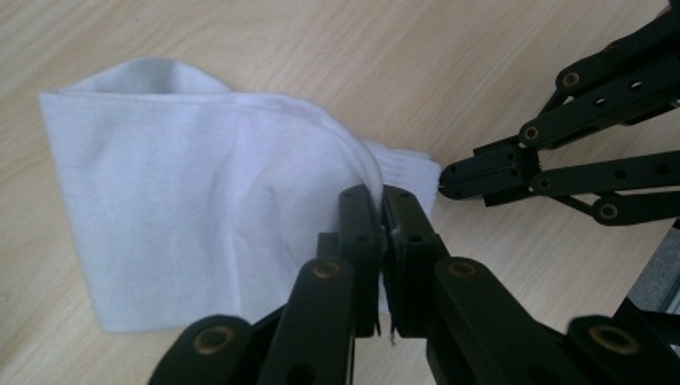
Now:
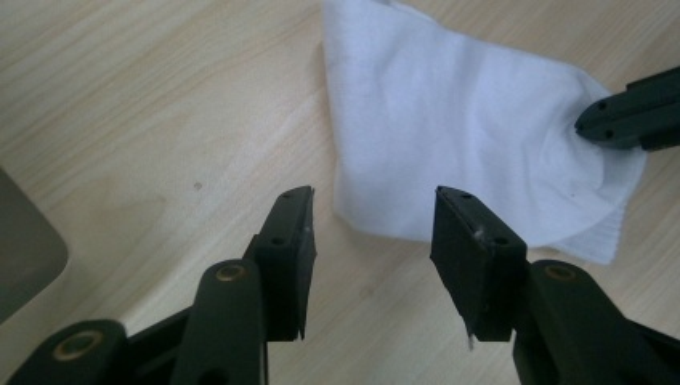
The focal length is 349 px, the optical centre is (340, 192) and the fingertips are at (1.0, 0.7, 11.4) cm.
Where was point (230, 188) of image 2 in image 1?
[44, 292]
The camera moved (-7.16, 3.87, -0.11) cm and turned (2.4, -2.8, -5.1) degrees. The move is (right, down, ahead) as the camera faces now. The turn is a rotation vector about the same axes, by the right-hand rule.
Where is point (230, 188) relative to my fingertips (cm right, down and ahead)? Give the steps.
Same point in image 1: (44, 292)
Lens distortion: small
Without the rotation = (44, 292) rotated by (-2.4, 2.8, 5.1) degrees = (61, 278)
Parallax in x = 61 - 230 = -169 px
Pixels from centre = 61 - 340 = -279 px
Depth = (focal length * move right - pixels from centre * move ahead) / parallax = (349 * (-7.16) - (-279) * (-0.11)) / (-169) = (-2498.84 - 30.69) / (-169) = -2529.53 / (-169) = 15.0 cm
Right of the camera = (x - centre x) * depth / focal length = (230 - 340) * 15.0 / 349 = -4.7 cm
Down from the camera = (y - centre y) * depth / focal length = (188 - 192) * 15.0 / 349 = -0.2 cm
Offset = (right, down, depth) - fingertips = (-4.7, -0.2, 15.0) - (1.0, 0.7, 11.4) = (-5.7, -0.9, 3.6) cm
Between the fingers? no
